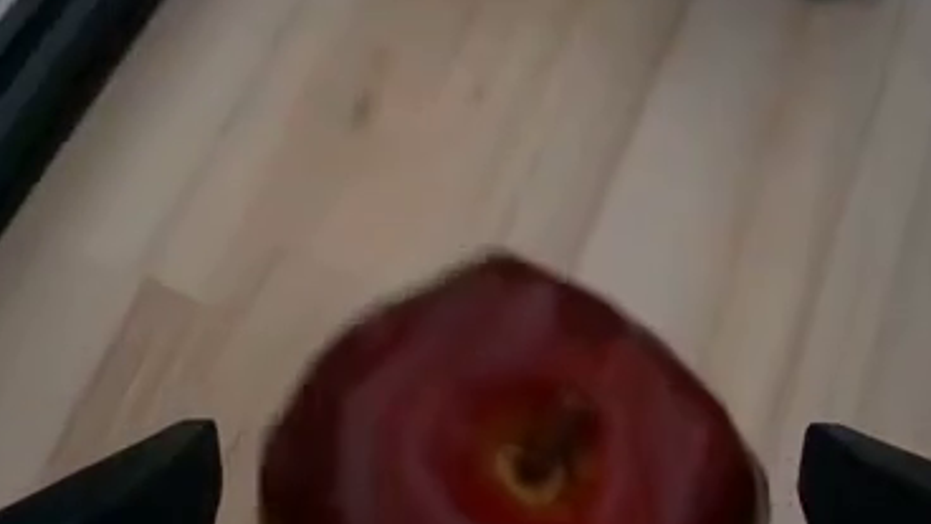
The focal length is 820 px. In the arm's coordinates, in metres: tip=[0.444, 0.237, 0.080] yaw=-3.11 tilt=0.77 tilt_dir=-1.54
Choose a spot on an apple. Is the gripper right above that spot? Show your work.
Apple: pixel (507, 502)
Where the gripper would land: (526, 464)
Gap right in the image ≈ -0.003 m
Gap up in the image ≈ -0.008 m
Image right, in the arm's axes = (cos(yaw), sin(yaw)) = (cos(-3.11), sin(-3.11)) = (-1.000, -0.032)
Image up, in the arm's axes = (-sin(yaw), cos(yaw)) = (0.032, -1.000)
Move = gap right × image right + gap up × image up = -0.003 × (-1.000, -0.032) + (-0.008) × (0.032, -1.000) = (0.003, 0.008) m
Goal = tip + move = (0.444, 0.237) + (0.003, 0.008) = (0.447, 0.245) m
Length of the move = √(0.003² + 0.008²) = 0.009 m
Lined up (within 0.02 m)? 0.009 < 0.02, so yes
